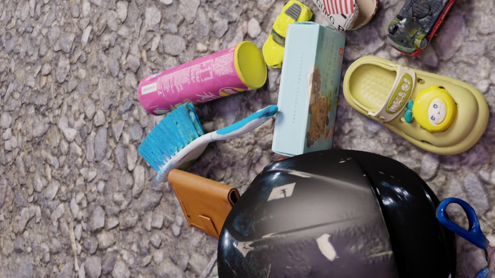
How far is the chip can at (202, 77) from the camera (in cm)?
75.1
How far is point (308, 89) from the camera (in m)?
0.615
